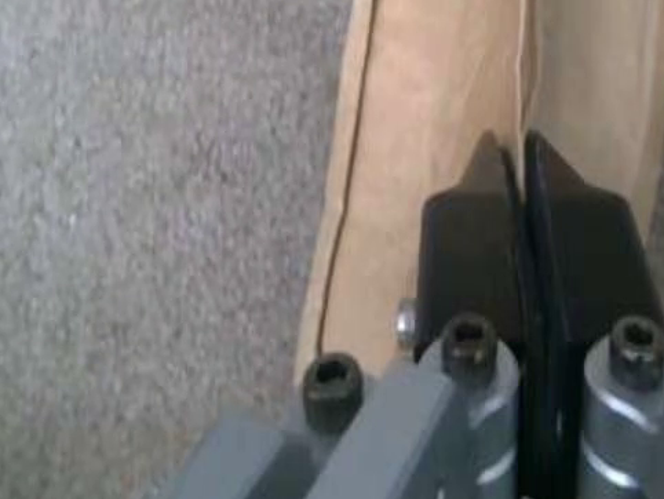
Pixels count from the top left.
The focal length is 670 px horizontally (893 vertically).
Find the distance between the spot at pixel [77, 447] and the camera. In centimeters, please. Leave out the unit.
19.0
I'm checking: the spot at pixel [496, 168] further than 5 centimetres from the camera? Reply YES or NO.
YES
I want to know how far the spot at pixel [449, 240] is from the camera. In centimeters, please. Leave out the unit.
11.0
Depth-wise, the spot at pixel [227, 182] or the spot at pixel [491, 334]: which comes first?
spot at pixel [491, 334]
